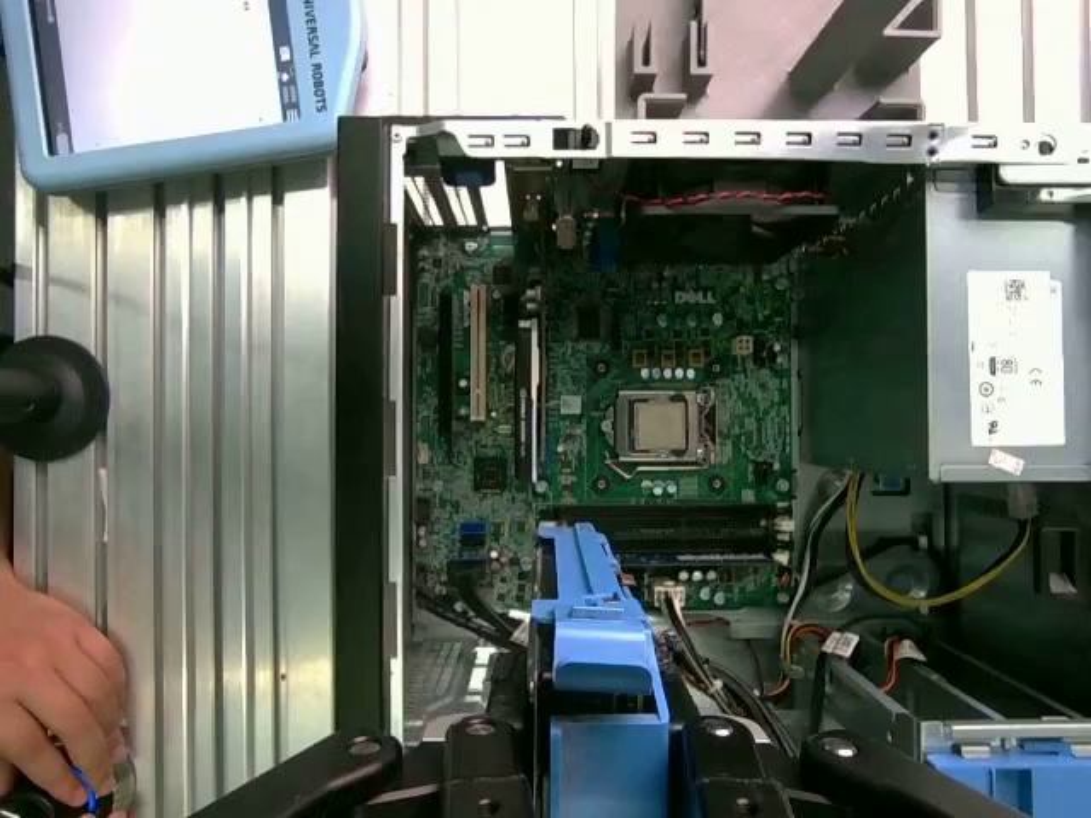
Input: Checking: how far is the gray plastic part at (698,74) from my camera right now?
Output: 427 millimeters
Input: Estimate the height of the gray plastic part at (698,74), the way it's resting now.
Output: 30 millimeters
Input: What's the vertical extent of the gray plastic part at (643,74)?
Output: 29 millimeters
